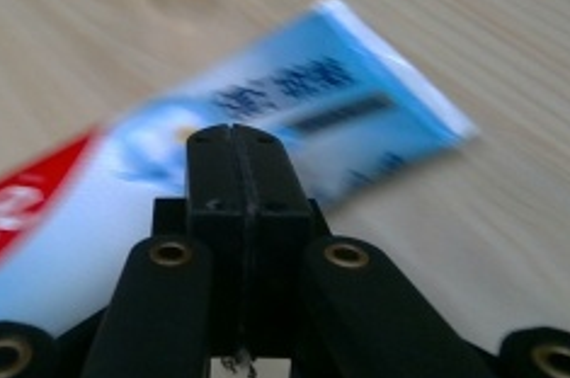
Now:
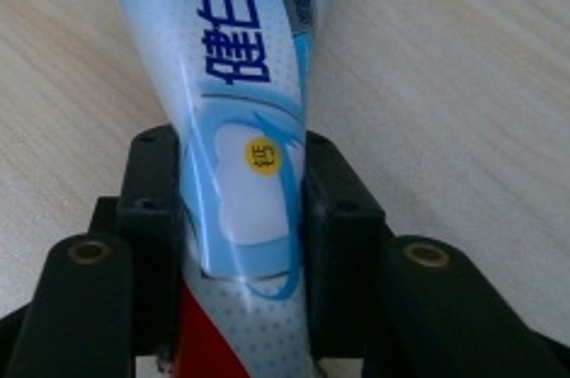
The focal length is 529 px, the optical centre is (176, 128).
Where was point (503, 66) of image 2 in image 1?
[497, 134]
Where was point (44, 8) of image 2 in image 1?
[128, 68]
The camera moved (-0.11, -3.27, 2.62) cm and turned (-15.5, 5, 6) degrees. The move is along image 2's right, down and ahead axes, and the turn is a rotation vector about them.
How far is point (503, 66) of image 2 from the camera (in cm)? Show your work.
Match in image 1: (497, 134)
Lens distortion: small
Without the rotation = (497, 134) rotated by (15.5, -5, -6) degrees = (440, -41)
Disparity in y = -41 − 66 = -107 px
Pixels from centre = -41 − 128 = -169 px
Depth = (focal length × move down − pixels from centre × move ahead) / disparity = (529 × (-3.27) − (-169) × 2.62) / (-107) = (-1729.83 − (-442.78)) / (-107) = -1287.05 / (-107) = 12.0 cm
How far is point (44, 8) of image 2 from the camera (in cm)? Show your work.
Match in image 1: (128, 68)
Lens distortion: small
Without the rotation = (128, 68) rotated by (15.5, -5, -6) degrees = (61, -78)
Disparity in y = -78 − 8 = -86 px
Pixels from centre = -78 − 128 = -206 px
Depth = (focal length × move down − pixels from centre × move ahead) / disparity = (529 × (-3.27) − (-206) × 2.62) / (-86) = (-1729.83 − (-539.72)) / (-86) = -1190.11 / (-86) = 13.8 cm
